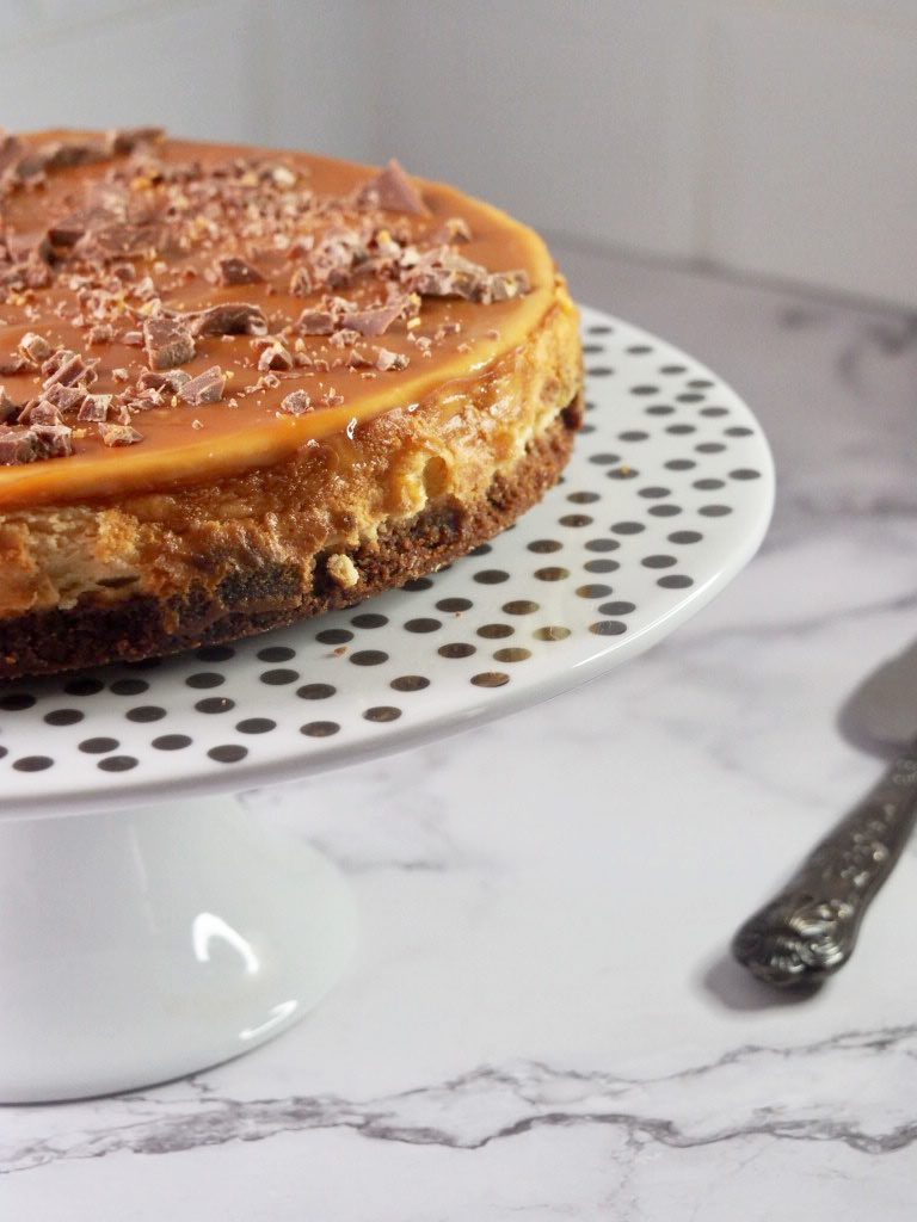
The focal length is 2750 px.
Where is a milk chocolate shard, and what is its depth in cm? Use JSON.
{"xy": [394, 192], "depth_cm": 73.0}
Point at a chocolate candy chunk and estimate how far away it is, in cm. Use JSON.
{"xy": [447, 275], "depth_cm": 65.6}
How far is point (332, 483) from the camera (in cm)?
59.5
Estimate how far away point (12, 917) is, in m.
0.678
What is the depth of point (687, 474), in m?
0.669
